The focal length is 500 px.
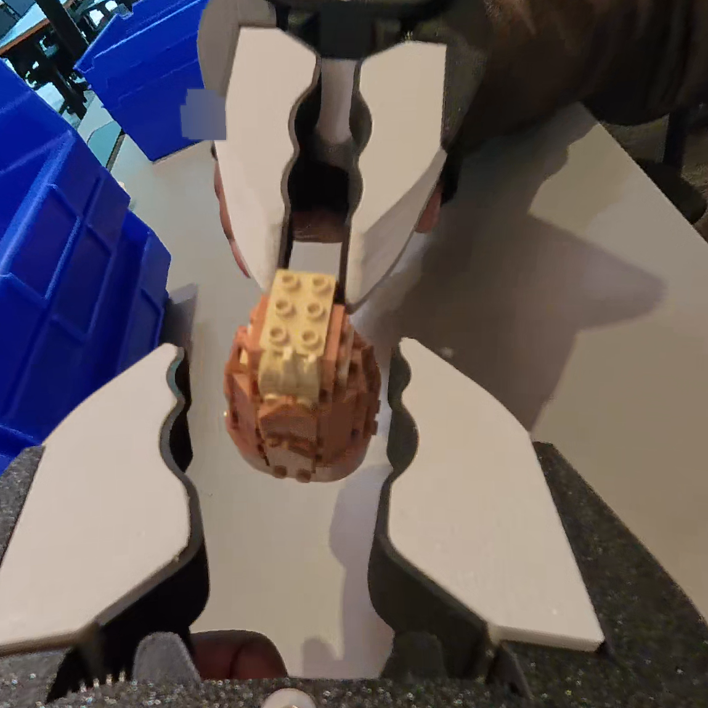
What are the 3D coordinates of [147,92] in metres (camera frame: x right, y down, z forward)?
(-0.297, -0.368, 0.693)

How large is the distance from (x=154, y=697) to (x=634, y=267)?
10.56 inches

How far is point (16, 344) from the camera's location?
194 mm

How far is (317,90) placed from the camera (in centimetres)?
16.0

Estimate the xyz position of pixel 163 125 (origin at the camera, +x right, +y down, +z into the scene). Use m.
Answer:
(-0.288, -0.339, 0.730)

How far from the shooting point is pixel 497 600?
0.217ft

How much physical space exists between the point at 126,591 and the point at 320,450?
0.248ft

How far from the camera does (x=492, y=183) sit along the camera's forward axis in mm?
332

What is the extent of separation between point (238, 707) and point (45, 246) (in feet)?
0.82

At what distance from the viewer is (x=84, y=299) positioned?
245mm

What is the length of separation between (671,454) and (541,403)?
49mm

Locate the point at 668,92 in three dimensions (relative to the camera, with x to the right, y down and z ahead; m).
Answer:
(0.202, -0.170, 0.366)

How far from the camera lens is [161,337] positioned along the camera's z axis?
0.35 meters

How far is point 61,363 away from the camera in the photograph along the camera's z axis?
21.6 cm

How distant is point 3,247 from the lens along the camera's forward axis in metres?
0.21

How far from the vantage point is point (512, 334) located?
25.4 cm
